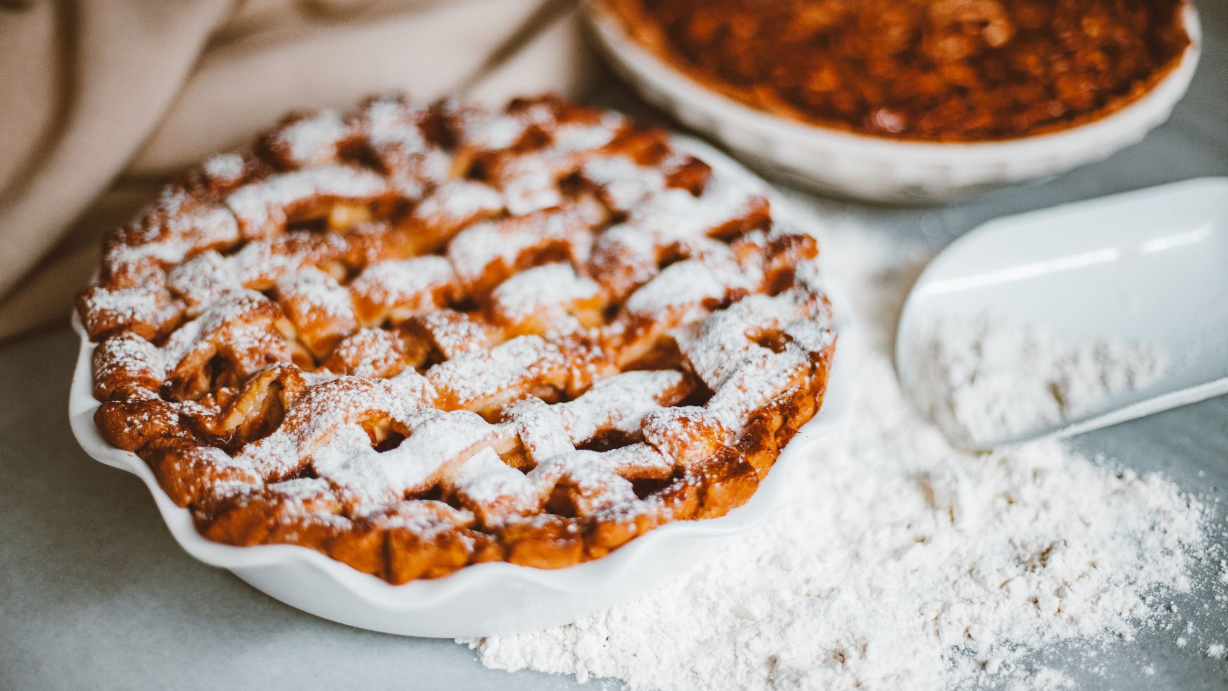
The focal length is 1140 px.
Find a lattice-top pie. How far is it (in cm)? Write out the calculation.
Pixel: (458, 337)
Opposite edges: (96, 349), (827, 331)
Size in pixels = √((827 − 96)² + (349 − 331)²) = 731 px
Real size ≈ 25.5 cm
Distance from the camera = focal length × real size ÷ size in pixels = 1140 × 25.5 ÷ 731 = 39.8 cm
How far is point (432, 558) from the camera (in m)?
0.333
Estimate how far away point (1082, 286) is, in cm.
50.1
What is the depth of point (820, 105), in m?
0.516
